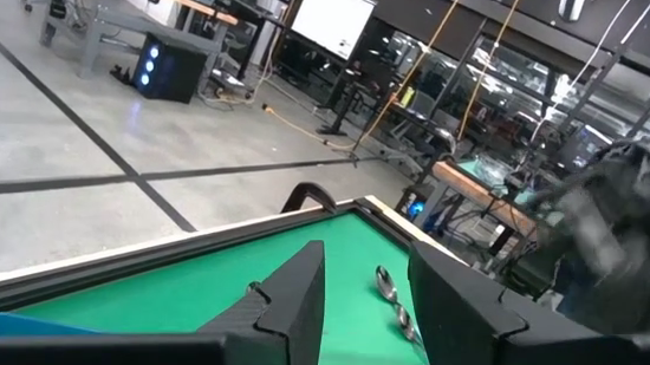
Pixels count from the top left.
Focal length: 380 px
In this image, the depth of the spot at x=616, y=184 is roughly 8.5 in.
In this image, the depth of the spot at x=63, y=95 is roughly 96.4 in.
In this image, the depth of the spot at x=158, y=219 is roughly 72.4 in.
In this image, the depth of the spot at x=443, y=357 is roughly 3.2 in.
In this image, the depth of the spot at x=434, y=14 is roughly 183.5 in.
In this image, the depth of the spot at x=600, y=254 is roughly 8.5 in.
